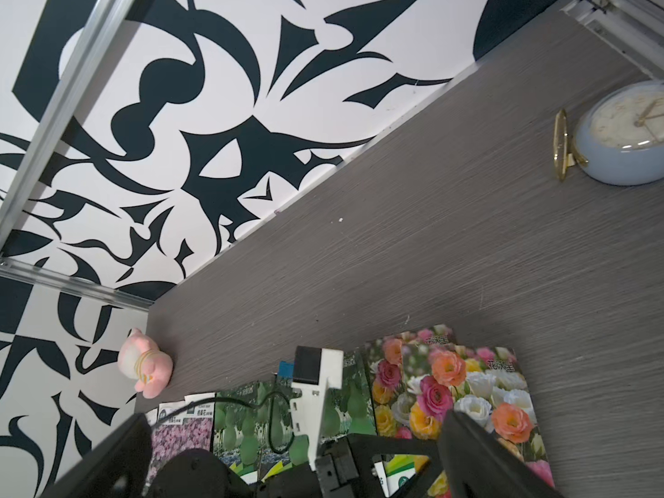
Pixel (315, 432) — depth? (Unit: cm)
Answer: 25.7 cm
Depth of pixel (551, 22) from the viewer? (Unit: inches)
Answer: 18.2 in
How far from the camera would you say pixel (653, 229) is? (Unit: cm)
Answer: 31.8 cm
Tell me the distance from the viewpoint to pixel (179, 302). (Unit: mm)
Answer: 856 mm
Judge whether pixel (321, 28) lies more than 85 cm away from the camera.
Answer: Nope
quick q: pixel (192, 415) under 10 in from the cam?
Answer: Nope
